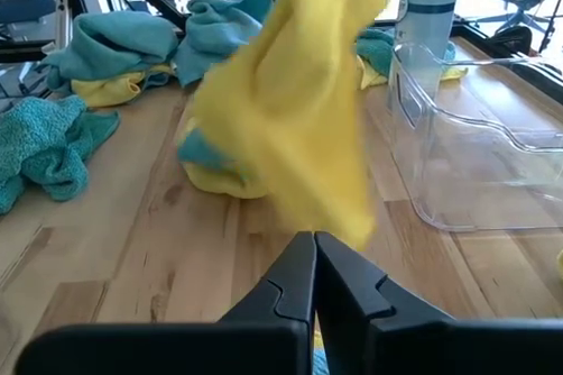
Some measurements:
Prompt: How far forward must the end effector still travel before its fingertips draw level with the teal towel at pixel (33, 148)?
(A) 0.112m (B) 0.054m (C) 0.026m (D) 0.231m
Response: (D)

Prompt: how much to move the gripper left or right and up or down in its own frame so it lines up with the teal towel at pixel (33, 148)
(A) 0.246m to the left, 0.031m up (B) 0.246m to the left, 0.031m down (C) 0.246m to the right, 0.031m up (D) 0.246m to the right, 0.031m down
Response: (B)

